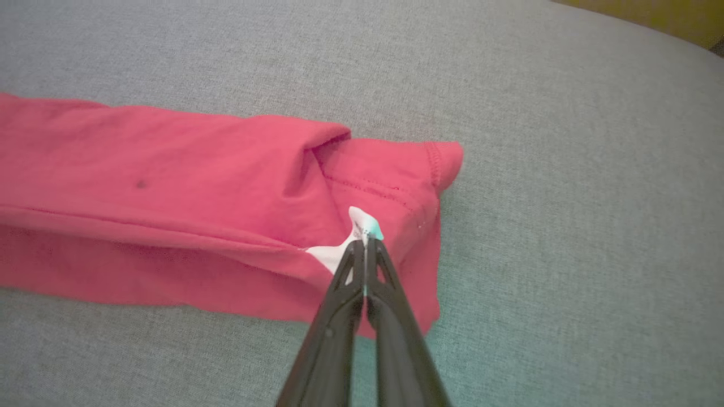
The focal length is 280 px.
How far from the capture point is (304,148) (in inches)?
5.47

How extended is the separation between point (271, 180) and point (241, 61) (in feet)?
0.434

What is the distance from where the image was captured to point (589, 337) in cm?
14.8

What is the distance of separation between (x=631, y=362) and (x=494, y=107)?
0.174 m

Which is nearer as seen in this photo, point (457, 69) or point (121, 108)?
point (121, 108)

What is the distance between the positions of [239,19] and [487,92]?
8.14 inches

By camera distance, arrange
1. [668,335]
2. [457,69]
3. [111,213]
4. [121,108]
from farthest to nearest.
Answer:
[457,69]
[121,108]
[668,335]
[111,213]

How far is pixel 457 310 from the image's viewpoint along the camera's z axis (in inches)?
5.94

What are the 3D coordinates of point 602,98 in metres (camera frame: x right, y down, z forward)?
(0.186, -0.099, 0.209)

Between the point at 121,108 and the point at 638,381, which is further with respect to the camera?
the point at 121,108

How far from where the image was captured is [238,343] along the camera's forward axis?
14.7 centimetres

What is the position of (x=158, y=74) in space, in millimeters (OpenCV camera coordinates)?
(-150, -112, 200)

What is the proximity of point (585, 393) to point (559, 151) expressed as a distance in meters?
0.146

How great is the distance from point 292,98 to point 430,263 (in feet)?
0.473

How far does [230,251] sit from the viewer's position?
11.8cm

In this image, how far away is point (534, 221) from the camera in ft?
0.550

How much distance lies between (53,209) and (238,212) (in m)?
0.092

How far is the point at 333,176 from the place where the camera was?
0.147m

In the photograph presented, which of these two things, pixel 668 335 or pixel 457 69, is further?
pixel 457 69

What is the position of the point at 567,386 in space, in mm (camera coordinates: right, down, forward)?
(106, 83, 140)

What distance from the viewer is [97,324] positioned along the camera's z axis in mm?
150

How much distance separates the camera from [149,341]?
0.147 m

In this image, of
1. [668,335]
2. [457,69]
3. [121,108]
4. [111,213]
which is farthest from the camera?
[457,69]
